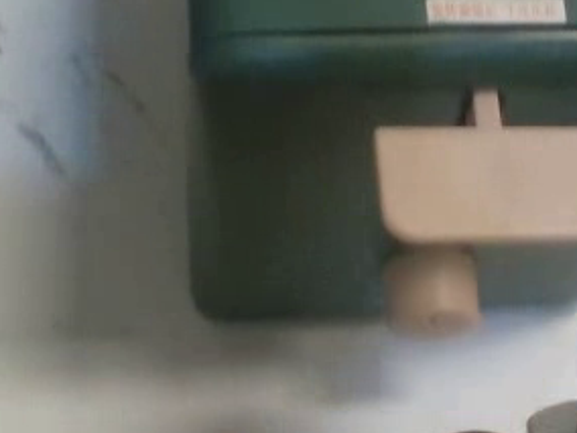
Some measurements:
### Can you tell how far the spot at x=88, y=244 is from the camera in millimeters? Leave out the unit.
397

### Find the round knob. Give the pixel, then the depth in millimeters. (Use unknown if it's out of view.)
x=431, y=289, 333 millimetres

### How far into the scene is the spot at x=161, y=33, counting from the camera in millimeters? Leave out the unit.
432

